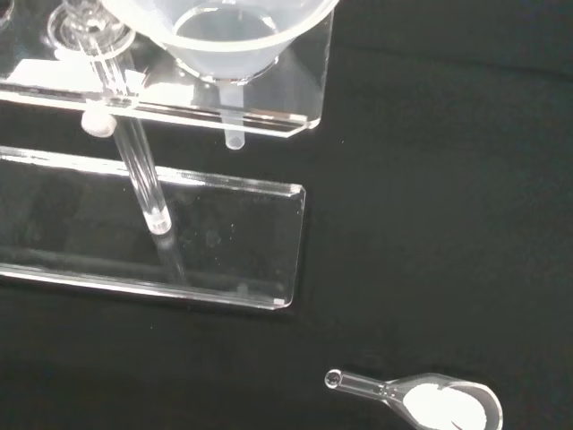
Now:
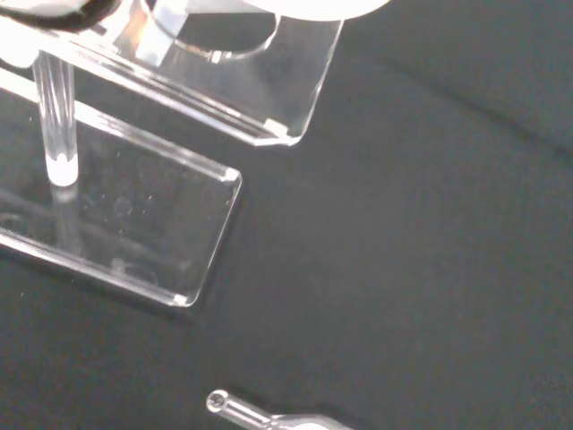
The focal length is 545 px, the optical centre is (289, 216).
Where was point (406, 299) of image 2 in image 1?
[484, 256]
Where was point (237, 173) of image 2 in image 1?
[300, 186]
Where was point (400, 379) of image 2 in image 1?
[498, 328]
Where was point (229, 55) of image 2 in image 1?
[251, 77]
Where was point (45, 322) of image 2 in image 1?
[175, 346]
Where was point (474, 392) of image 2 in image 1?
out of view
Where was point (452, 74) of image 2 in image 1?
[473, 46]
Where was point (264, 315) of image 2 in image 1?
[355, 300]
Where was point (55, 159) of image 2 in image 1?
[150, 213]
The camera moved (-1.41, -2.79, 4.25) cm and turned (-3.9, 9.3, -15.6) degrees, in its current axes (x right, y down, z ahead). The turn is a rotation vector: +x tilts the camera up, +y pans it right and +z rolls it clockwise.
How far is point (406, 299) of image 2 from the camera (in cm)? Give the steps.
In image 1: (484, 256)
Lens distortion: small
Without the rotation = (484, 256) rotated by (3.9, -9.3, 15.6) degrees = (377, 255)
Shift in y = 255 - 299 = -44 px
Pixels from centre = 255 - 216 = 39 px
Depth = (focal length * move down - pixels from centre * move ahead) / shift = (545 * (-2.79) - 39 * 4.25) / (-44) = (-1520.55 - 165.75) / (-44) = -1686.3 / (-44) = 38.3 cm
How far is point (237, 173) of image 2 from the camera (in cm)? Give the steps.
In image 1: (300, 186)
Lens distortion: small
Without the rotation = (300, 186) rotated by (3.9, -9.3, 15.6) degrees = (225, 141)
Shift in y = 141 - 173 = -32 px
Pixels from centre = 141 - 216 = -75 px
Depth = (focal length * move down - pixels from centre * move ahead) / shift = (545 * (-2.79) - (-75) * 4.25) / (-32) = (-1520.55 - (-318.75)) / (-32) = -1201.8 / (-32) = 37.6 cm
